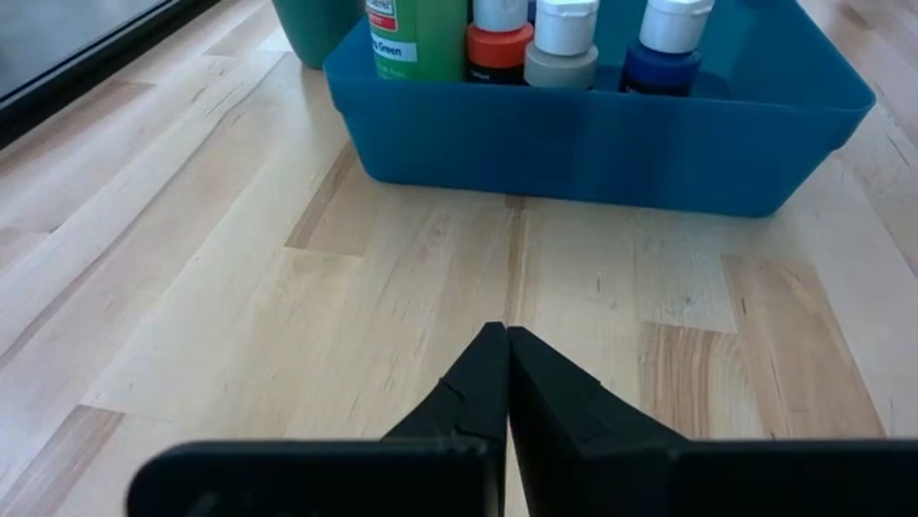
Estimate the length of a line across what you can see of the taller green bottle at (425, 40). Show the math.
Physical size ≈ 4.5 cm
Opposite edges: (372, 40), (464, 40)
Size in pixels = 464 − 372 = 92 px
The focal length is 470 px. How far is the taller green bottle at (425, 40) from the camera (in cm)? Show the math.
Distance from the camera = focal length × physical size / size in pixels = 470 × 4.5 / 92 = 23.0 cm
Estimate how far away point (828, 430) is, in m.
0.171
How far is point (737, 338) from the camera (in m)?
0.199
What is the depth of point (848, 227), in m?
0.242
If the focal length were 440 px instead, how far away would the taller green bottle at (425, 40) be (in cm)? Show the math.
Distance from the camera = focal length × physical size / size in pixels = 440 × 4.5 / 92 = 21.5 cm
